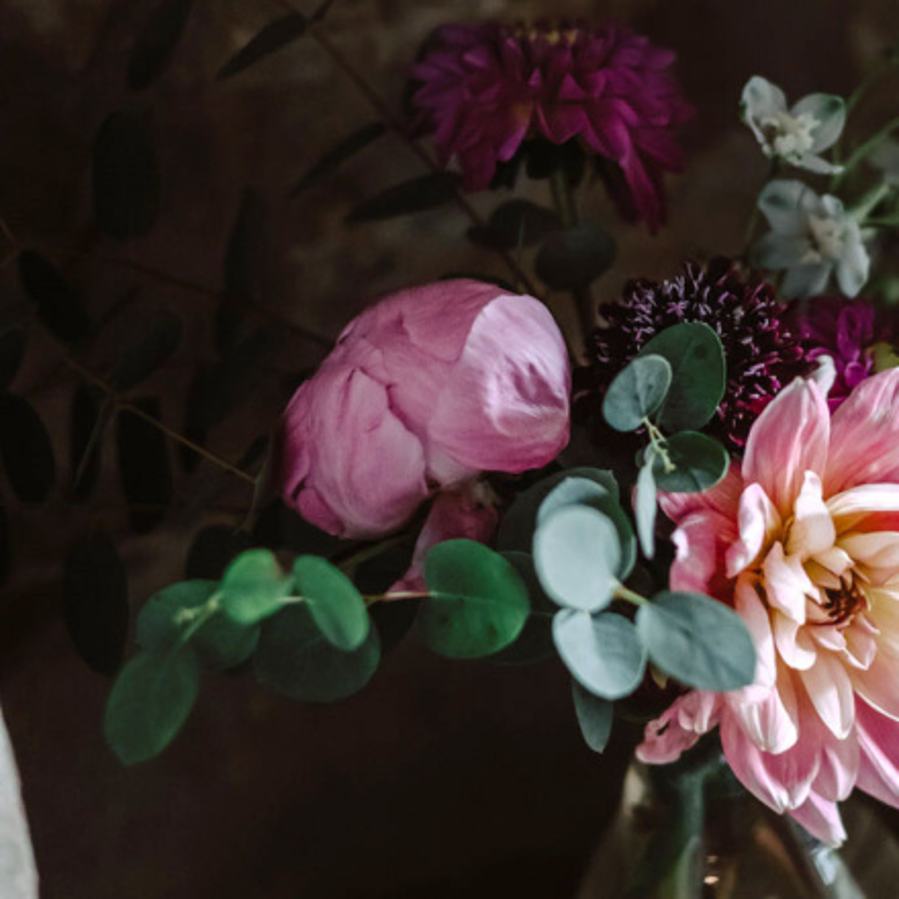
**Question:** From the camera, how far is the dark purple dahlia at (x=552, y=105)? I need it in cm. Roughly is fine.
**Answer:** It's about 79 cm away.

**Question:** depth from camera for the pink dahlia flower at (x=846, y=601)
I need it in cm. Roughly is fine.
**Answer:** Roughly 71 cm from the viewpoint.

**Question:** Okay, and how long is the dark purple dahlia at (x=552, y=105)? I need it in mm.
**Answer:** Around 71 mm long.

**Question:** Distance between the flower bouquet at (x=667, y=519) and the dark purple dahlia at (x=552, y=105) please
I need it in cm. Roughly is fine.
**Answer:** ~12 cm

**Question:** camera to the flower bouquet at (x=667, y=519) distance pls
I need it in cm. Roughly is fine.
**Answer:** That's 75 cm.

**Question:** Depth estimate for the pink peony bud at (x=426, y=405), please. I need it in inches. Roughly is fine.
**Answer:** It's about 28 in away.

